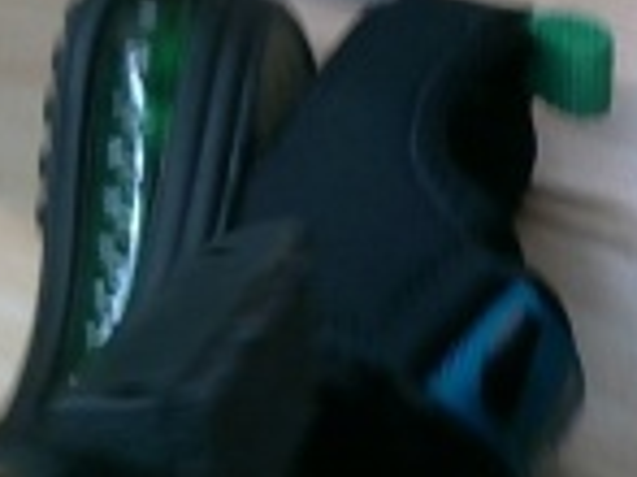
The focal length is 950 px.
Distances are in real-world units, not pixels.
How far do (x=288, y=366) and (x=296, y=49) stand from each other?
0.315ft

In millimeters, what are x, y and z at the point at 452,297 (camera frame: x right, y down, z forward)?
(19, 8, 129)

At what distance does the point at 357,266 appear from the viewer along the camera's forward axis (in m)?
0.135

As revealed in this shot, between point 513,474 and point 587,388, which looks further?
point 587,388

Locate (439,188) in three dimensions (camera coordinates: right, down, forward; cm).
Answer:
(1.8, -0.7, 13.8)

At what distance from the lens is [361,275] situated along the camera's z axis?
0.134m

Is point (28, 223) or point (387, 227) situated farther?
point (28, 223)

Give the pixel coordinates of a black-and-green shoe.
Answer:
[262, 227]

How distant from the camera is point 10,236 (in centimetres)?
25.4

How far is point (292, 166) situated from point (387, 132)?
0.62 inches

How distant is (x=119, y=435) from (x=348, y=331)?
0.208 ft

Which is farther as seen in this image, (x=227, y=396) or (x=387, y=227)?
(x=387, y=227)

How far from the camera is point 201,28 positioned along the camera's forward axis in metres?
0.163

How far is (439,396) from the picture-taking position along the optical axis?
125 millimetres

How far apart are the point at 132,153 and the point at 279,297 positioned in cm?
8.2

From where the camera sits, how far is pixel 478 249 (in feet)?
0.432

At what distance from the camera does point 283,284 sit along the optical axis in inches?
3.34

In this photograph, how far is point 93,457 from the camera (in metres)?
0.067
